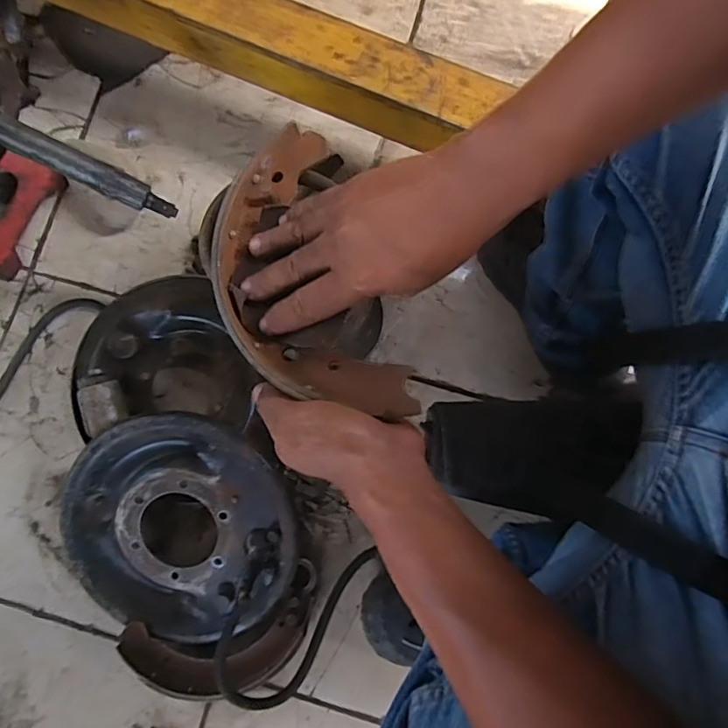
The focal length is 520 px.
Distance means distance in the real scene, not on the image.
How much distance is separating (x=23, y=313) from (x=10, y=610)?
37.4 centimetres

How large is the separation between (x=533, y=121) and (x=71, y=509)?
0.62 m

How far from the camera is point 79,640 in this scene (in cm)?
63.9

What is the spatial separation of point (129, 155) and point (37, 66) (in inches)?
7.04

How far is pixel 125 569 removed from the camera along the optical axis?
62.4 centimetres

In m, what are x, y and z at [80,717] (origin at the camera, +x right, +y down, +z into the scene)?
(-0.338, 0.423, 0.625)

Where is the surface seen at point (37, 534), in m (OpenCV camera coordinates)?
(-0.410, 0.213, 0.655)

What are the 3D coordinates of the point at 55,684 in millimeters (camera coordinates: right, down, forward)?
(-372, 387, 630)

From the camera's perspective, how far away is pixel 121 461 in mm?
602

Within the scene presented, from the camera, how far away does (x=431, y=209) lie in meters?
0.28

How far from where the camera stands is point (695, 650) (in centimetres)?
30.2

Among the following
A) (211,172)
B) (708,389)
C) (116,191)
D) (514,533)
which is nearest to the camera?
(708,389)

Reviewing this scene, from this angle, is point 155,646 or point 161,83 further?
point 161,83

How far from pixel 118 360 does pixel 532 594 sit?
532 millimetres

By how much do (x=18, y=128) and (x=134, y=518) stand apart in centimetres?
41.3

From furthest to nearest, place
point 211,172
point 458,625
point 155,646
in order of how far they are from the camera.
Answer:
point 211,172, point 155,646, point 458,625

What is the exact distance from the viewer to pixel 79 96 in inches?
28.88

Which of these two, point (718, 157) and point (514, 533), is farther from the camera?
point (514, 533)

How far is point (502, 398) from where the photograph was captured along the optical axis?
2.213 feet

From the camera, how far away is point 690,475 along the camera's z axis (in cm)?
35.2

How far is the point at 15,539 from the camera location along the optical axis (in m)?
0.66

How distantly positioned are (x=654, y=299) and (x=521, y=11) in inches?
23.59
